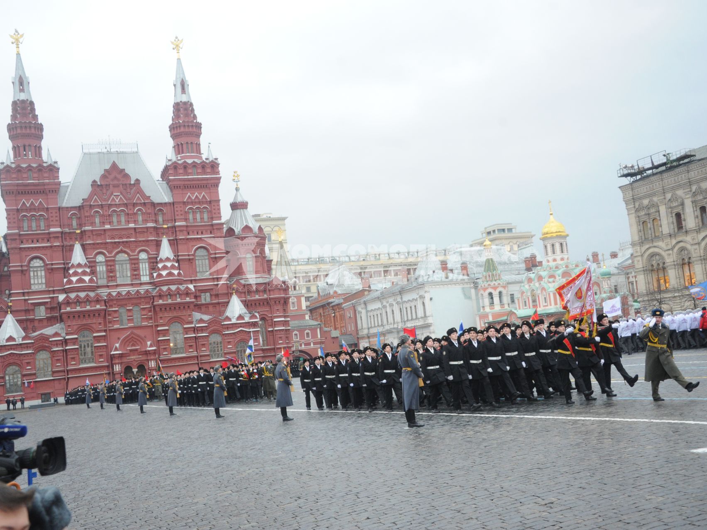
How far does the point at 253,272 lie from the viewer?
66822 millimetres

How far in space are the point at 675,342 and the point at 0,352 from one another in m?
48.4

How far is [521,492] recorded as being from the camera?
23.4ft

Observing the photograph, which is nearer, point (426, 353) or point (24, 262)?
point (426, 353)

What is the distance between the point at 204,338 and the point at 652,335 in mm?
50348

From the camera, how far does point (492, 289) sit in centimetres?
7445

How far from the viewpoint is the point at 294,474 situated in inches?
393

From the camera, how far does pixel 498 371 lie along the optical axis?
15328 mm

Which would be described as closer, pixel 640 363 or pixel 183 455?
pixel 183 455

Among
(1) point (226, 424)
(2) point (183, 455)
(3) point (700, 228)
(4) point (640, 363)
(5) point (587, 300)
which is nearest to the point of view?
(2) point (183, 455)

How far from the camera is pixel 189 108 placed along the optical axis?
65615mm

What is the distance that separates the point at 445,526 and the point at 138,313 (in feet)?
184

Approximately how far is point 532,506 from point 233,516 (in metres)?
3.29

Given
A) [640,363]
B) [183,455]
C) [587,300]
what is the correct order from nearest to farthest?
[183,455]
[587,300]
[640,363]

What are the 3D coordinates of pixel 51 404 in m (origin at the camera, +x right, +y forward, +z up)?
(-21.90, 51.13, -10.12)

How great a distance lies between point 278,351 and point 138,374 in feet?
40.5

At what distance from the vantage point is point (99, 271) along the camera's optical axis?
60.8 meters

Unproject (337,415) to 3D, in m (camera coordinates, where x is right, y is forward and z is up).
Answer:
(-0.43, 18.64, -3.99)

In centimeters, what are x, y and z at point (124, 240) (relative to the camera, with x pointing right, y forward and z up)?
(-2019, 6203, 212)

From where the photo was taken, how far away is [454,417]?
1438 cm

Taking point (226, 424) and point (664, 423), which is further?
point (226, 424)

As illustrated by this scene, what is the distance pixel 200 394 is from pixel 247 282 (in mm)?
32864

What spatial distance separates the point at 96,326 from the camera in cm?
5763
